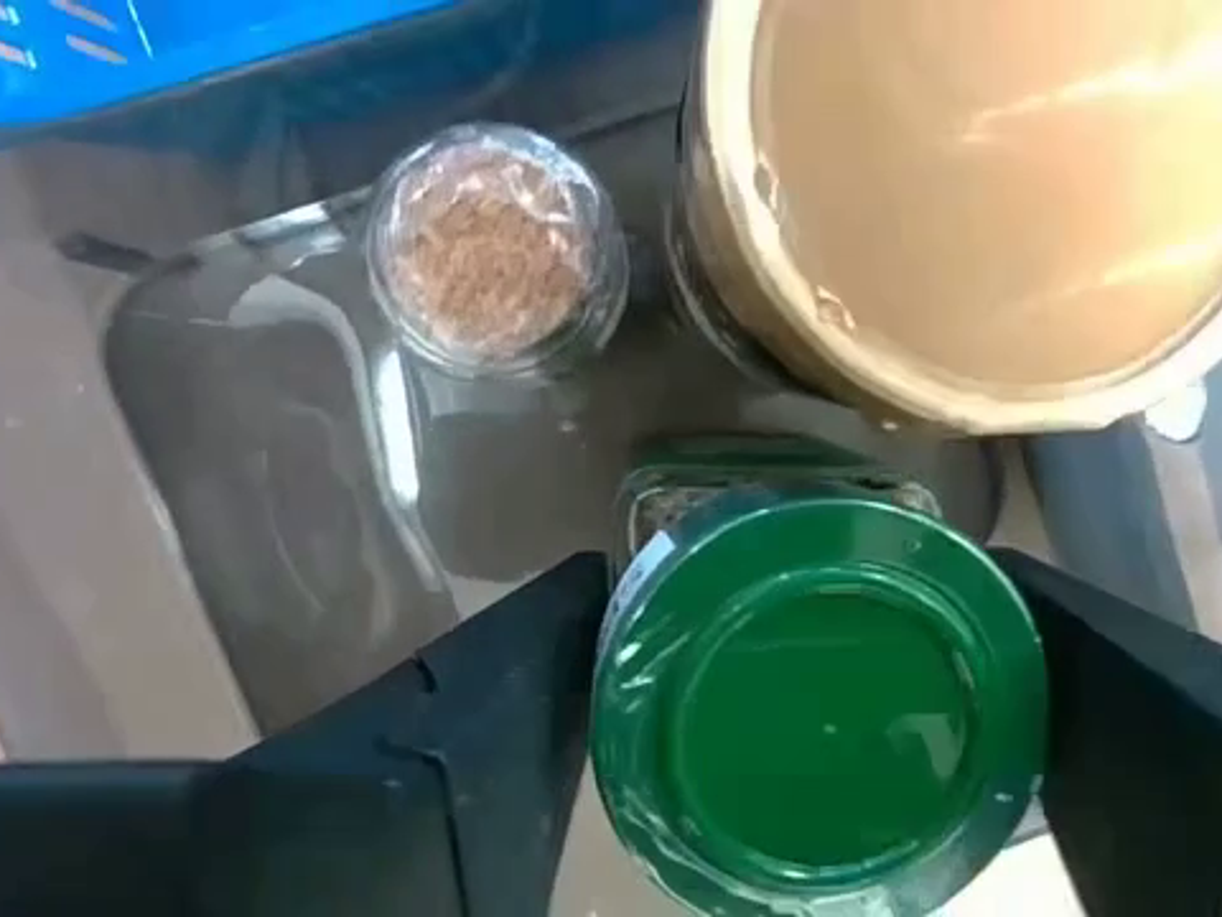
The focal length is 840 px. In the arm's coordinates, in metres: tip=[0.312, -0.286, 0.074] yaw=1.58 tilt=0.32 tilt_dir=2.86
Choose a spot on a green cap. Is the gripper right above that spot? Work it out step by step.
Green cap: pixel (821, 668)
Spot straight below the gripper: (816, 595)
Gap right in the picture ≈ -0.006 m
Gap up in the picture ≈ 0.000 m
Picture right, in the arm's axes = (cos(yaw), sin(yaw)) = (cos(1.58), sin(1.58)) = (-0.009, 1.000)
Picture up, in the arm's axes = (-sin(yaw), cos(yaw)) = (-1.000, -0.009)
Move = gap right × picture right + gap up × picture up = -0.006 × (-0.009, 1.000) + 0.000 × (-1.000, -0.009) = (0.000, -0.006) m
Goal = tip + move = (0.312, -0.286) + (0.000, -0.006) = (0.312, -0.292) m
Distance to move = √(0.000² + (-0.006)²) = 0.006 m
Lined up (within 0.02 m)? 0.006 < 0.02, so yes
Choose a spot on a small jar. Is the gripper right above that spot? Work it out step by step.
Small jar: pixel (495, 240)
Spot straight below the gripper: (816, 595)
Gap right in the picture ≈ -0.044 m
Gap up in the picture ≈ 0.047 m
Picture right, in the arm's axes = (cos(yaw), sin(yaw)) = (cos(1.58), sin(1.58)) = (-0.009, 1.000)
Picture up, in the arm's axes = (-sin(yaw), cos(yaw)) = (-1.000, -0.009)
Move = gap right × picture right + gap up × picture up = -0.044 × (-0.009, 1.000) + 0.047 × (-1.000, -0.009) = (-0.047, -0.044) m
Goal = tip + move = (0.312, -0.286) + (-0.047, -0.044) = (0.265, -0.330) m
Distance to move = √((-0.047)² + (-0.044)²) = 0.064 m
Lined up (within 0.02 m)? 0.064 ≥ 0.02, so no
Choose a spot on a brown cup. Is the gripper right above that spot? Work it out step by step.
Brown cup: pixel (1006, 189)
Spot straight below the gripper: (816, 595)
Gap right in the picture ≈ 0.010 m
Gap up in the picture ≈ 0.043 m
Picture right, in the arm's axes = (cos(yaw), sin(yaw)) = (cos(1.58), sin(1.58)) = (-0.009, 1.000)
Picture up, in the arm's axes = (-sin(yaw), cos(yaw)) = (-1.000, -0.009)
Move = gap right × picture right + gap up × picture up = 0.010 × (-0.009, 1.000) + 0.043 × (-1.000, -0.009) = (-0.043, 0.010) m
Goal = tip + move = (0.312, -0.286) + (-0.043, 0.010) = (0.269, -0.276) m
Distance to move = √((-0.043)² + 0.010²) = 0.044 m
Lined up (within 0.02 m)? 0.044 ≥ 0.02, so no
